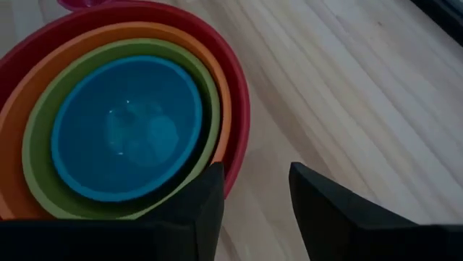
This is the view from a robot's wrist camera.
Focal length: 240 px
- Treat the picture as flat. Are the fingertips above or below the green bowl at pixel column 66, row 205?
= above
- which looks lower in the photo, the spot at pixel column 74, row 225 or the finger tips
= the spot at pixel column 74, row 225
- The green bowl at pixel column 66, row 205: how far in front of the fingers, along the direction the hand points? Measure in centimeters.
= 7.2
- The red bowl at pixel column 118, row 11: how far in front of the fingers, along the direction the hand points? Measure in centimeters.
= 18.0
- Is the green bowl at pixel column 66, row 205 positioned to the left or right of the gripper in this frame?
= left
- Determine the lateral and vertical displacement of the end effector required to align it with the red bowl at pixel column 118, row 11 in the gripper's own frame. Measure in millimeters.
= 132 left, 87 up
